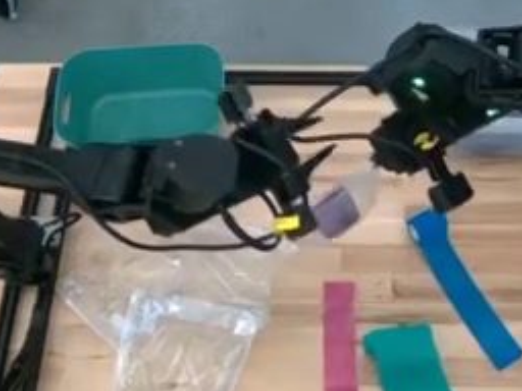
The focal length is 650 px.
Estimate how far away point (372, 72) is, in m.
0.714
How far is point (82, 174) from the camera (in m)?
0.634
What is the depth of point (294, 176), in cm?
69.9
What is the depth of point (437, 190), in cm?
70.3
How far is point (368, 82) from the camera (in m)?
0.722
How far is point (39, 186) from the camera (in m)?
0.641
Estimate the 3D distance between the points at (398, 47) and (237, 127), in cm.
17.4
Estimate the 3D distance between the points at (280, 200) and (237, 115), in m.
0.103
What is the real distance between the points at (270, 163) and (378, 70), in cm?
17.5
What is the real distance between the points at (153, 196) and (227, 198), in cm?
8.1
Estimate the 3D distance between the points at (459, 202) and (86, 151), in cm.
39.2
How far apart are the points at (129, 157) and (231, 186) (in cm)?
10.4
